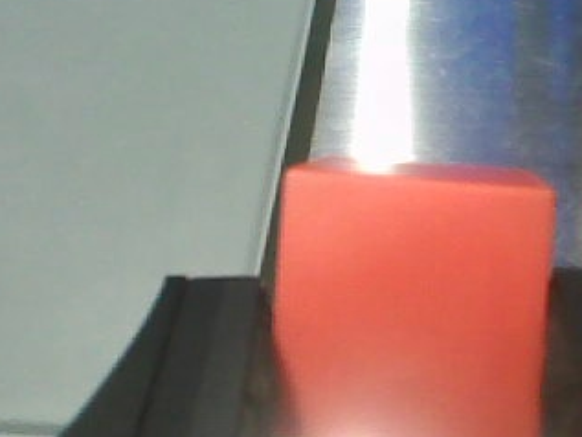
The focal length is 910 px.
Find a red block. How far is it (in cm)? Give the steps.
Position in the image: (412, 283)
Edges: (276, 302), (545, 318)
Size in pixels = √((545 − 276)² + (318 − 302)²) = 269 px
Physical size ≈ 3.1 cm
Distance from the camera = focal length × physical size / size in pixels = 910 × 3.1 / 269 = 10.5 cm
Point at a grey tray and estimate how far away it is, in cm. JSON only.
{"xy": [61, 50], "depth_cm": 36.6}
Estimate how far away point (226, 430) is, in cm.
8.2
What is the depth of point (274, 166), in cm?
30.9
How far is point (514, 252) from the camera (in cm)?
10.4
